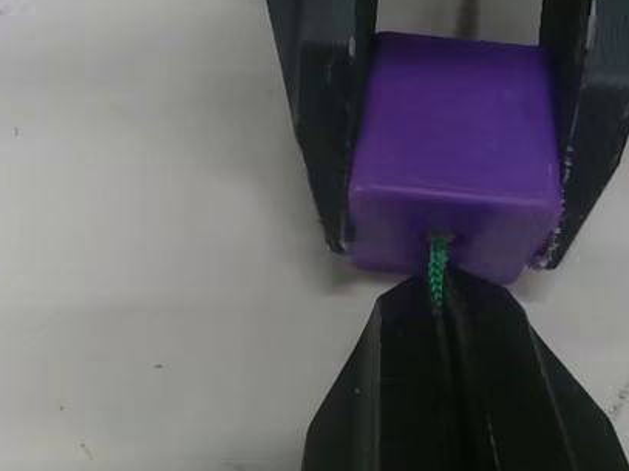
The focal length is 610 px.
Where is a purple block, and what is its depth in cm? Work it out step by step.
Pixel: (455, 156)
Edge pixels: (358, 149), (559, 169)
Size in the image = sqrt((559 - 358)^2 + (169 - 149)^2) = 202 px
Real size: about 2.9 cm
Distance = focal length * real size / size in the image = 610 * 2.9 / 202 = 8.8 cm
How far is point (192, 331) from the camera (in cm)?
10.2
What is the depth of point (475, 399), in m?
0.067
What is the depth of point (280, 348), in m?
0.101
